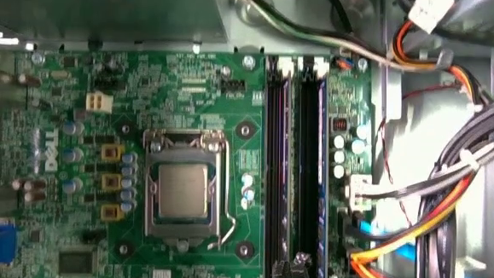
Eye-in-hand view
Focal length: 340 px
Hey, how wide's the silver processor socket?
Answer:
It's about 3.0cm across.
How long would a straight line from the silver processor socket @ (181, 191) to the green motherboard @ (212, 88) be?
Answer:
Somewhere around 6.7cm.
